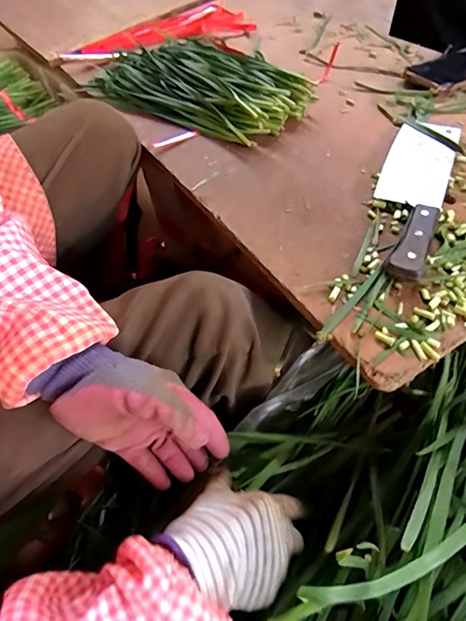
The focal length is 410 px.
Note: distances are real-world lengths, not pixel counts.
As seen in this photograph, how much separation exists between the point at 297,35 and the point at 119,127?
46.4cm

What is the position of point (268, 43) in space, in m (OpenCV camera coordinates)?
(0.065, -0.492, 0.758)

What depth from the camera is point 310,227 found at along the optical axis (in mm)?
430

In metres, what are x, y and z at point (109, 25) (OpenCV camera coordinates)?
(-0.244, -0.564, 0.816)

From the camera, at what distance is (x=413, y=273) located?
35.8 centimetres

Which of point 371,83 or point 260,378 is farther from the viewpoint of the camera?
point 371,83

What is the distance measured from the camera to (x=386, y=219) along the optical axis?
0.42m

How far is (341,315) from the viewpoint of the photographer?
358mm

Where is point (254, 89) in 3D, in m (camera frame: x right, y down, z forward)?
(0.028, -0.294, 0.549)

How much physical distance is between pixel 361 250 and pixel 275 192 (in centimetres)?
12.8

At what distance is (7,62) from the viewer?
0.87 meters

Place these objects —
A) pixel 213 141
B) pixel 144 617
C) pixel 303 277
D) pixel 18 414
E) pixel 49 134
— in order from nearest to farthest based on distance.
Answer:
pixel 144 617
pixel 18 414
pixel 303 277
pixel 49 134
pixel 213 141

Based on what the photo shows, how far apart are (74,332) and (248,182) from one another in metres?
0.29

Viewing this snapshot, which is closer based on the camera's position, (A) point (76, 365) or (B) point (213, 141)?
(A) point (76, 365)

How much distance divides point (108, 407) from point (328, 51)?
68.1cm

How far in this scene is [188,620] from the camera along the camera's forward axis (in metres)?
0.25

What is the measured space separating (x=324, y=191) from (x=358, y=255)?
4.26 inches

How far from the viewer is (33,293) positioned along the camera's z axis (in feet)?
1.04

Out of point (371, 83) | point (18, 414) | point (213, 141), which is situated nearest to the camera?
point (18, 414)

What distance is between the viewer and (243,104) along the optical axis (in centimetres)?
51.3

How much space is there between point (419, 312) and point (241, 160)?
0.29m

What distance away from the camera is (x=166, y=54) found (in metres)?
0.65

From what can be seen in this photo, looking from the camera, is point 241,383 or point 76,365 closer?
point 76,365
